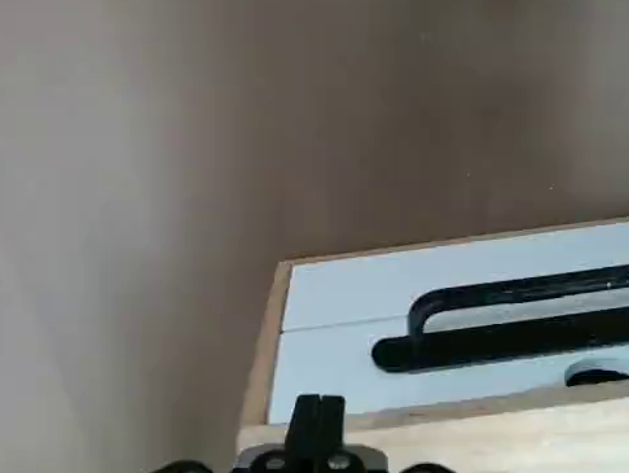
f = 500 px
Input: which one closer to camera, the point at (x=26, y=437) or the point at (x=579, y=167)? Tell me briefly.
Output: That's the point at (x=579, y=167).
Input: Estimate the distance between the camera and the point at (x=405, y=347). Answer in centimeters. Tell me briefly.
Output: It's roughly 26.2 centimeters from the lens.
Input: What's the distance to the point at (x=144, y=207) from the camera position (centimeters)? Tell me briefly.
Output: 40.3 centimeters, roughly.
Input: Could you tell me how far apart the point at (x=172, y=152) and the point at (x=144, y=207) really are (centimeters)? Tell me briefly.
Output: Around 5.1 centimeters, point to point.
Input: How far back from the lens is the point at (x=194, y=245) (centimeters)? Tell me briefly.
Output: Somewhere near 41.2 centimeters.
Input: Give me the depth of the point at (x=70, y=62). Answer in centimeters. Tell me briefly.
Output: Close to 36.8 centimeters.
